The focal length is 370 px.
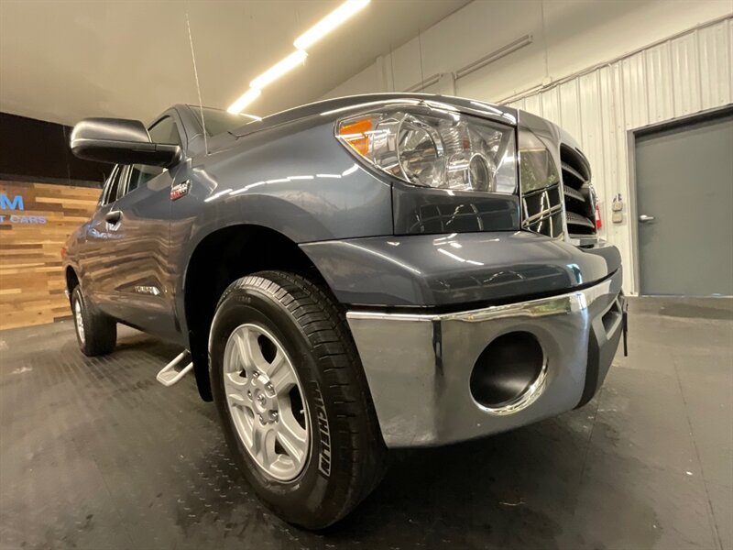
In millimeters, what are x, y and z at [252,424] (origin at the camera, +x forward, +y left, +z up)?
(1134, 347, -455)

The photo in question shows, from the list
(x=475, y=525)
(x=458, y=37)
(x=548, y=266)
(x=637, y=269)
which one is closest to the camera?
(x=548, y=266)

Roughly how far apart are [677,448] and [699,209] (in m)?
4.50

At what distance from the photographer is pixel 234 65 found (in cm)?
612

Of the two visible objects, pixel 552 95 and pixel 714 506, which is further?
pixel 552 95

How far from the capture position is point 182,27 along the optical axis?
5059mm

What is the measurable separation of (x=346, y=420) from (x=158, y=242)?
1.14 metres

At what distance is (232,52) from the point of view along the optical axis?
5762 mm

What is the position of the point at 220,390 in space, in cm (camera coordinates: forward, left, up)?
(120, 47, -37)

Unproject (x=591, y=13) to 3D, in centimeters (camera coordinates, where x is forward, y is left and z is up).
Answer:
(471, -284, 330)

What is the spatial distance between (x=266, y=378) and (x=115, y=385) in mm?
1924

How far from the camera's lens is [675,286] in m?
4.64

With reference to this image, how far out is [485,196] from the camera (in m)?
0.89

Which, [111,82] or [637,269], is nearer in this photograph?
[637,269]

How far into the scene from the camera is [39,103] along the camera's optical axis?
22.2 ft

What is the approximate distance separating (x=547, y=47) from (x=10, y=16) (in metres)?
6.79

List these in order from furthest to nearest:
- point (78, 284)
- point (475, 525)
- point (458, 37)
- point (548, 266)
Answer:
point (458, 37) > point (78, 284) > point (475, 525) > point (548, 266)

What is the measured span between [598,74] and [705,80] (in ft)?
3.61

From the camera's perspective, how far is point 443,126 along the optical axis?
0.92 m

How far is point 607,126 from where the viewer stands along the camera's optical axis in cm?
483

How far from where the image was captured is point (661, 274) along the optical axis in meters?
4.74

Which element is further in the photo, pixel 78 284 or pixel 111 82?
pixel 111 82

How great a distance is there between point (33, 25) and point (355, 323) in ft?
21.4
